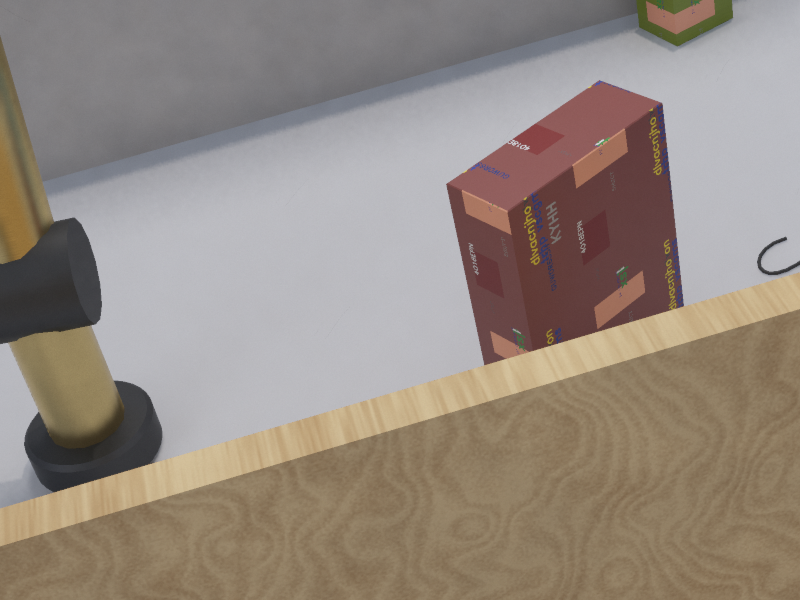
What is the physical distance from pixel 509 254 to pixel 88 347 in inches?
13.52

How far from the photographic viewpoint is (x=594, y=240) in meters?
1.148

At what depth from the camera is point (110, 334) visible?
142.0cm

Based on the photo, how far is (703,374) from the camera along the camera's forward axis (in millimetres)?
588

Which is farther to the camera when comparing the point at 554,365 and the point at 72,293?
the point at 72,293

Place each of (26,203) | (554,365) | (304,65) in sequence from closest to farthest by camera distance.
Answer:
(554,365) < (26,203) < (304,65)

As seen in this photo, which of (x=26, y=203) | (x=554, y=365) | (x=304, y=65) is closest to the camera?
(x=554, y=365)

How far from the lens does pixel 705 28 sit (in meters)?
1.630

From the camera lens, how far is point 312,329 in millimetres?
1368

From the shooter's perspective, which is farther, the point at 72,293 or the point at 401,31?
the point at 401,31

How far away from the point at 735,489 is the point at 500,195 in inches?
19.24

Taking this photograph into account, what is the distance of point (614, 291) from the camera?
1.188 meters

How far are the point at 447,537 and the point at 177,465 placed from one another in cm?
10.9

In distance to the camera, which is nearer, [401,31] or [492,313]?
[492,313]

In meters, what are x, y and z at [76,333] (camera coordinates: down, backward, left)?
(0.026, -1.196, 0.246)

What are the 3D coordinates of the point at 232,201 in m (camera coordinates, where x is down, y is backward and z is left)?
(-0.097, -1.554, 0.166)

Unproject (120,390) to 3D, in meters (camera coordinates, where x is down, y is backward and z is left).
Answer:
(0.075, -1.296, 0.231)

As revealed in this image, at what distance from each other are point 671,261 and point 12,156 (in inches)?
19.87

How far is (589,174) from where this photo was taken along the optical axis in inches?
43.95

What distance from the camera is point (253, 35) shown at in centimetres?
161.1

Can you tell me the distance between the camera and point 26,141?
3.767ft

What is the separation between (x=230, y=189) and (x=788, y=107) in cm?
55.0

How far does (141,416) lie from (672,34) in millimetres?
706
